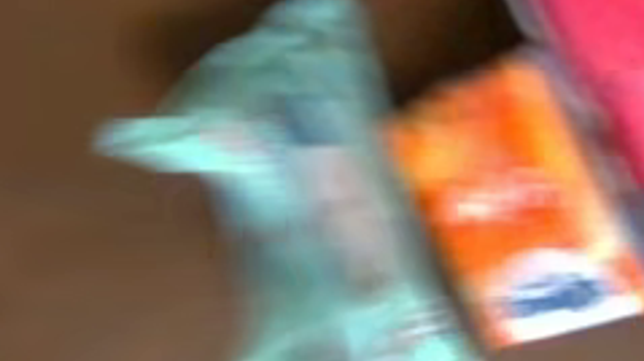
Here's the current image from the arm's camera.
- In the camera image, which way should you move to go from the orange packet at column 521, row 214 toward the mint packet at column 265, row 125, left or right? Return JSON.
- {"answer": "left"}
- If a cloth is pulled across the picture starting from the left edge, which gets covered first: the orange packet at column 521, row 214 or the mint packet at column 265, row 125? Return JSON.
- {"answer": "the mint packet"}
